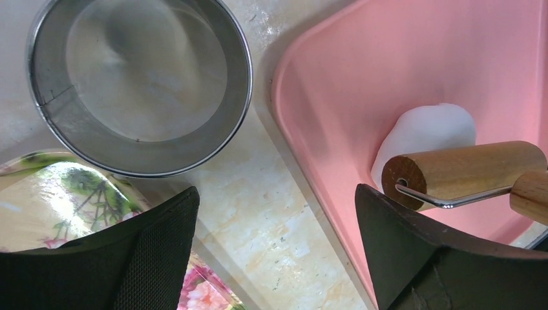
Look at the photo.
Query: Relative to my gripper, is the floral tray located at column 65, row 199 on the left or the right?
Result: left
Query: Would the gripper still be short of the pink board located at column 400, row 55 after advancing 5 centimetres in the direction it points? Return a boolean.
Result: true
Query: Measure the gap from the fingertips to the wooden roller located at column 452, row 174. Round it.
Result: about 9 centimetres
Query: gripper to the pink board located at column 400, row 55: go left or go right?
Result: right
